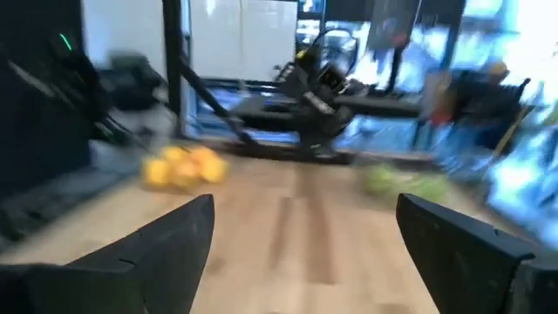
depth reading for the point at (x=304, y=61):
62.4 centimeters.
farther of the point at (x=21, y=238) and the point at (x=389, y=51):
The point at (x=389, y=51).
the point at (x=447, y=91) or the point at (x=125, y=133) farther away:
The point at (x=447, y=91).
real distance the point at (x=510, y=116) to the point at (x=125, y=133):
246.6 centimeters.
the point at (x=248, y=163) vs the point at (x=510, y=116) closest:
The point at (x=248, y=163).
